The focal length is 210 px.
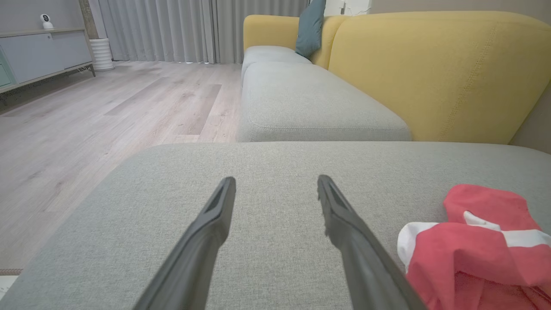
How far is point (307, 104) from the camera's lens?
0.706m

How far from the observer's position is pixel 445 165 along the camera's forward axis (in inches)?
15.23

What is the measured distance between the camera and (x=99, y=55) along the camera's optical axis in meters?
2.495

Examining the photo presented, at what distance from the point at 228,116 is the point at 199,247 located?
1.551 metres

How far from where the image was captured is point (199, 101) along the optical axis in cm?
178.3

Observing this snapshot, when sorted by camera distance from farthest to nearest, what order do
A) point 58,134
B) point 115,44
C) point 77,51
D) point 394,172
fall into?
point 115,44
point 77,51
point 58,134
point 394,172

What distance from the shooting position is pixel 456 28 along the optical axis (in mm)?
583

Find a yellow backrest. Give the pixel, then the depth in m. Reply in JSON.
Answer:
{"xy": [430, 72], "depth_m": 0.655}

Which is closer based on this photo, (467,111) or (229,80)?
(467,111)

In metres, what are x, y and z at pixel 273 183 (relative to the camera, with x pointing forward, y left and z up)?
(0.326, 0.003, -0.030)

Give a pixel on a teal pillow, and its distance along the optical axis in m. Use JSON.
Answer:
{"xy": [310, 25], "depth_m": 1.662}

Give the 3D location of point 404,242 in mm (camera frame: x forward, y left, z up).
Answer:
(213, -133, -81)

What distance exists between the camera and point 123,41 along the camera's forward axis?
123.37 inches

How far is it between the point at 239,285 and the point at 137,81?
8.941 feet

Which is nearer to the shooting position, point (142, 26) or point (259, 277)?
point (259, 277)

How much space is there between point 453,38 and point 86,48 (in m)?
3.206

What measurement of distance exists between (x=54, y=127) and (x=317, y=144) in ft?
5.590

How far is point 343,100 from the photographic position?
755 millimetres

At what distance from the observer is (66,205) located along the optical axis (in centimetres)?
75.8
